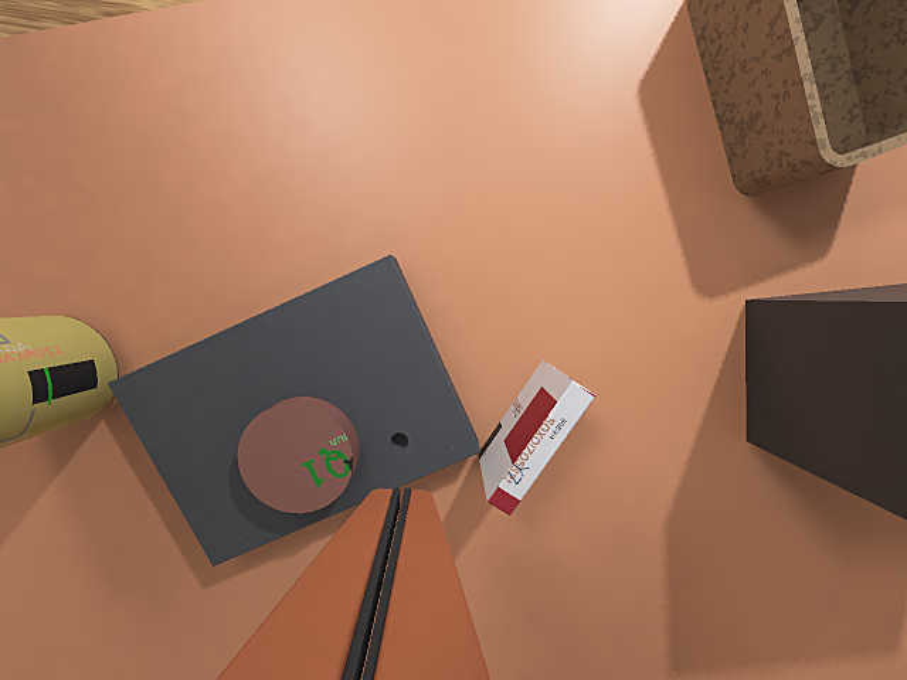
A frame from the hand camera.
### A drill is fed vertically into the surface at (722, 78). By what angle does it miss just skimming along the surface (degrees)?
0°.

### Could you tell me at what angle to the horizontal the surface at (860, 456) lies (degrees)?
90°.

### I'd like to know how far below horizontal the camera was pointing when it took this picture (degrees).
83°.

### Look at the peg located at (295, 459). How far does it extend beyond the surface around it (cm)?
1.2 centimeters.

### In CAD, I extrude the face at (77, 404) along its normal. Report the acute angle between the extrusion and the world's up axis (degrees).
89°.

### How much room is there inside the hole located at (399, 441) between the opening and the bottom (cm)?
0.6 centimeters.

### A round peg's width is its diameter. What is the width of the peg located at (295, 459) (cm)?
5.1 centimeters.

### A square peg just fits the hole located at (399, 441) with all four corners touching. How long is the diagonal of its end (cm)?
0.9 centimeters.

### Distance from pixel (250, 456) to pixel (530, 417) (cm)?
12.4 centimeters.

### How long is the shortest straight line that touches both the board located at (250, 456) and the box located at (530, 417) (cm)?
0.4 centimeters.

